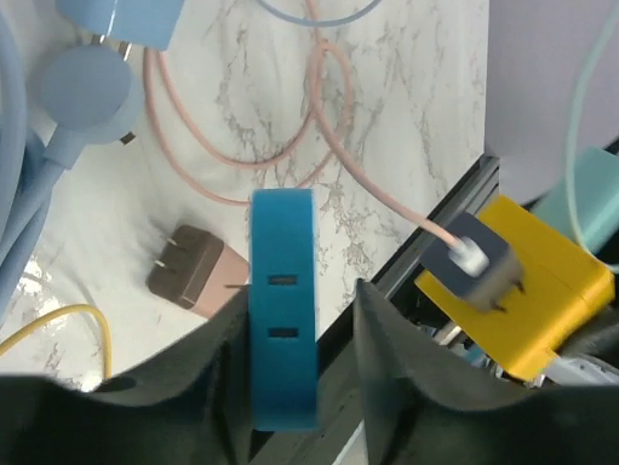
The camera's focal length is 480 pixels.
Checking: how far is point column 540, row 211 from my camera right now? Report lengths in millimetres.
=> 217
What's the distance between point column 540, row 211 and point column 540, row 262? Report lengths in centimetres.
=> 3.0
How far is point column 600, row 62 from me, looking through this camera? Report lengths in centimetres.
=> 59.6
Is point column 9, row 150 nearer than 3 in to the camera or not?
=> No.
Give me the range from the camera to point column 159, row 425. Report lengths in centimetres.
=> 5.4
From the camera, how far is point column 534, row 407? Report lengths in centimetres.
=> 3.9
